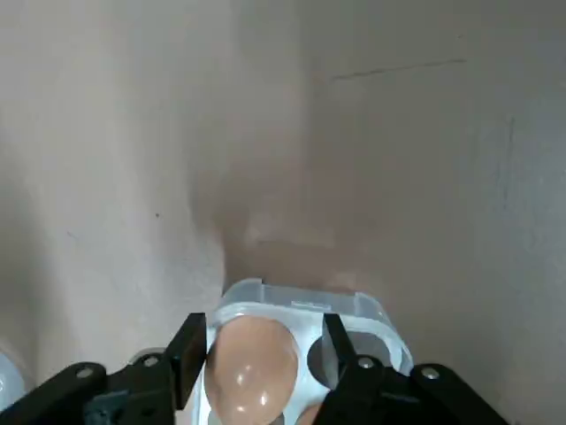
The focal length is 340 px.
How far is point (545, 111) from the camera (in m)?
0.165
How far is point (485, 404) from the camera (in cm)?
8.6
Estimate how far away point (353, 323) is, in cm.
16.2
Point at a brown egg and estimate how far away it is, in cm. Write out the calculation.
Position in the image: (253, 359)
Edges: (205, 370), (297, 370)
Size in the image = 297 - 205 = 92 px
Physical size ≈ 3.8 cm
Depth = focal length × physical size / size in the image = 340 × 3.8 / 92 = 14.0 cm
